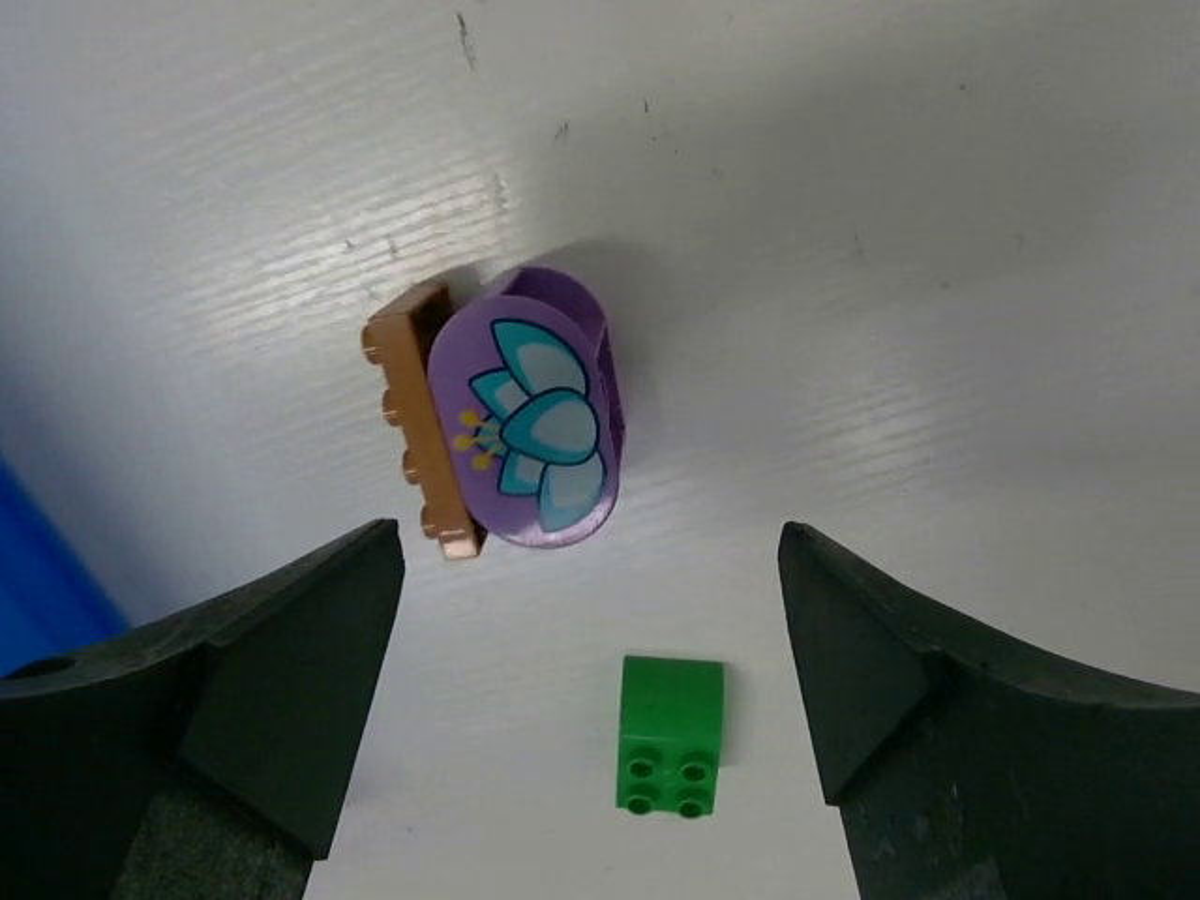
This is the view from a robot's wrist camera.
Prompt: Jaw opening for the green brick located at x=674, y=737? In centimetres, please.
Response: 3.1

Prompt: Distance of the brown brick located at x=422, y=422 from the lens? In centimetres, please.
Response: 17.0

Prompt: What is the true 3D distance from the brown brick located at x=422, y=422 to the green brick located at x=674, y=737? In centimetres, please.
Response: 12.4

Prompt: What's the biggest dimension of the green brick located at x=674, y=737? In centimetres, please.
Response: 4.9

